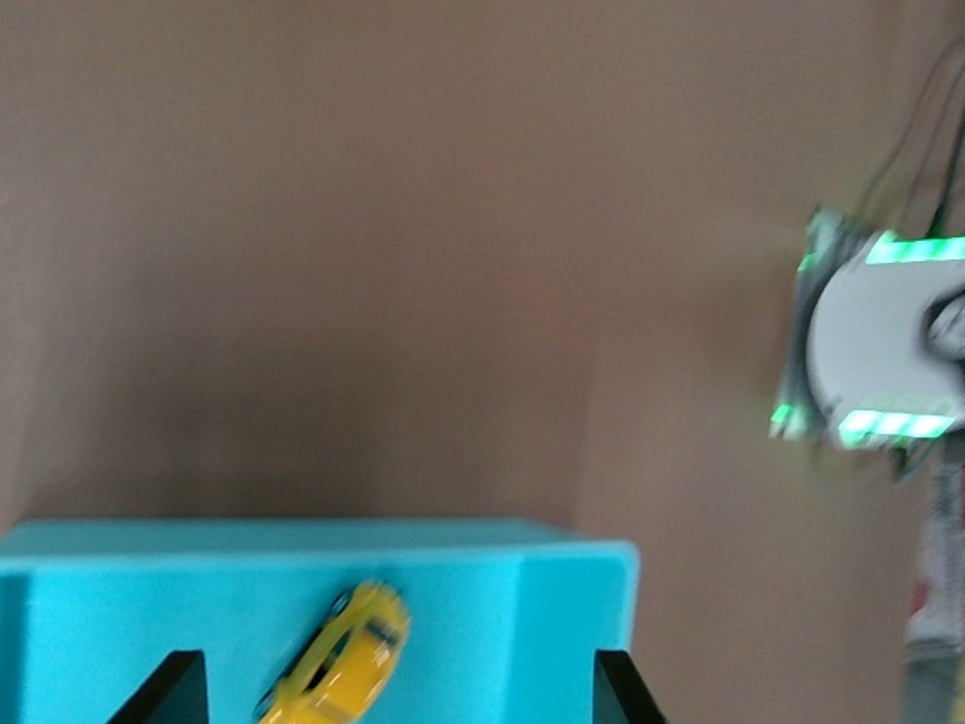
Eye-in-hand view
What is the car located at column 336, row 670's position relative to the fingertips, in the tool frame? The move is 1.8 inches to the left, 3.5 inches down and 6.8 inches forward.
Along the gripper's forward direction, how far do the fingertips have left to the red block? I can't see the red block here.
